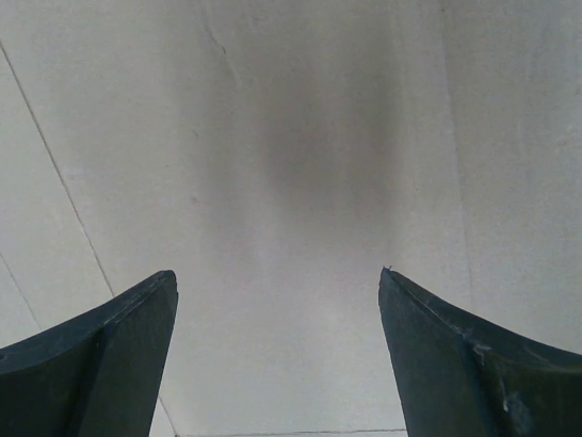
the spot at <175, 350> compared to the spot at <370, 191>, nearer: The spot at <370, 191>
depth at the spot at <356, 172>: 176 mm
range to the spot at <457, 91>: 158 mm
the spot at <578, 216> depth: 167 mm
